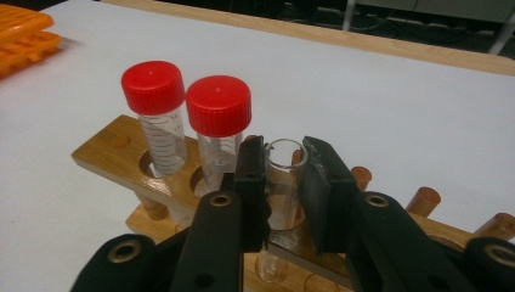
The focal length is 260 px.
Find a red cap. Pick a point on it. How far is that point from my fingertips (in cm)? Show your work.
Where the fingertips would meet: at (277, 161), depth ≈ 11.2 cm
Red cap: at (152, 84), depth ≈ 8.8 cm
Ahead = object depth - fingertip depth = 8.8 - 11.2 = -2.4 cm
Right of the fingertips ≈ -4.4 cm
Down from the fingertips ≈ -2.7 cm
Straight-line distance = √(ahead² + right² + down²) = √((-2.4)² + (-4.4)² + (-2.7)²) = 5.7 cm
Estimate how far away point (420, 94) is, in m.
0.291
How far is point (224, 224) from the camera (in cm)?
6.1
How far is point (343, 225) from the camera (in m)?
0.076
